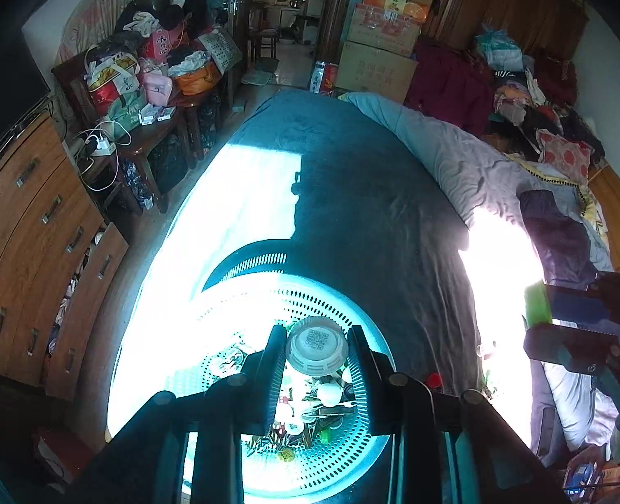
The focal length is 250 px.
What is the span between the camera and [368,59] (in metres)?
1.114

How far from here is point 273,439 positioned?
1.070 ft

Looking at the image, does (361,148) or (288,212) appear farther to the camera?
(361,148)

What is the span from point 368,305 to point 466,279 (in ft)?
1.034

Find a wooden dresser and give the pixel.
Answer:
(31, 230)

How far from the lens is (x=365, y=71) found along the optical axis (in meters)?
1.182

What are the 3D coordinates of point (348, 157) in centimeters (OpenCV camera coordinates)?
(12.6, -31.2, 77.8)

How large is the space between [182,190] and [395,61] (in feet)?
4.668

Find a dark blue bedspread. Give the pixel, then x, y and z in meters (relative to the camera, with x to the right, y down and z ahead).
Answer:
(377, 197), at (0.192, -0.156, 0.692)

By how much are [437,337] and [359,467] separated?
34.8cm

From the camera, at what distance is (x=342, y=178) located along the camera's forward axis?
2.349ft

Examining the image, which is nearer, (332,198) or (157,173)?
(332,198)

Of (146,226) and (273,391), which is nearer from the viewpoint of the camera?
(273,391)

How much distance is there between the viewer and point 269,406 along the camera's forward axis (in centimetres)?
7.2

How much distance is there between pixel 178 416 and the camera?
0.060 metres

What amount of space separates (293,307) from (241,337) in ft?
0.357

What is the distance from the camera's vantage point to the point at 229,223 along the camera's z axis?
574 mm

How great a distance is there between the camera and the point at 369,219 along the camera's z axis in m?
0.645

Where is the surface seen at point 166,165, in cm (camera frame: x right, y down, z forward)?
(-76.9, -47.3, 113.4)

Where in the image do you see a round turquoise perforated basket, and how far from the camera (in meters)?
(348, 449), 0.293 meters

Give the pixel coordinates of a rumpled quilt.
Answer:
(480, 164)

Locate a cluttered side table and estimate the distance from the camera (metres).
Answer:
(145, 138), 0.886 metres

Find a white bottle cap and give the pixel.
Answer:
(317, 346)
